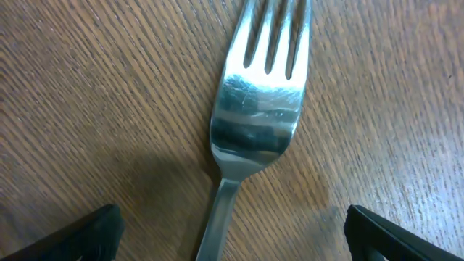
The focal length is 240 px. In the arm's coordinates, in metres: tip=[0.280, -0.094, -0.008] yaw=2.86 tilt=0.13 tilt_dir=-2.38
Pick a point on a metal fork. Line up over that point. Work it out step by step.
Metal fork: pixel (257, 109)
Where the gripper would land: (228, 208)
Error right in the picture ≈ 0.009 m
Error up in the picture ≈ 0.046 m
Picture right, in the arm's axes = (cos(yaw), sin(yaw)) = (cos(2.86), sin(2.86)) = (-0.961, 0.278)
Picture up, in the arm's axes = (-sin(yaw), cos(yaw)) = (-0.278, -0.961)
Move = error right × picture right + error up × picture up = 0.009 × (-0.961, 0.278) + 0.046 × (-0.278, -0.961) = (-0.021, -0.042) m
Goal = tip + move = (0.280, -0.094) + (-0.021, -0.042) = (0.259, -0.136) m
Length of the move = √((-0.021)² + (-0.042)²) = 0.047 m
Already lined up (within 0.02 m)? 0.047 ≥ 0.02, so no
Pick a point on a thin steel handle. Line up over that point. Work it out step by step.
Thin steel handle: pixel (212, 246)
Where the gripper would land: (228, 208)
Error right in the picture ≈ -0.007 m
Error up in the picture ≈ -0.019 m
Picture right, in the arm's axes = (cos(yaw), sin(yaw)) = (cos(2.86), sin(2.86)) = (-0.961, 0.278)
Picture up, in the arm's axes = (-sin(yaw), cos(yaw)) = (-0.278, -0.961)
Move = error right × picture right + error up × picture up = -0.007 × (-0.961, 0.278) + (-0.019) × (-0.278, -0.961) = (0.012, 0.016) m
Goal = tip + move = (0.280, -0.094) + (0.012, 0.016) = (0.292, -0.078) m
Length of the move = √(0.012² + 0.016²) = 0.02000 m
Already lined up (within 0.02 m)? 0.02000 ≥ 0.02, so no
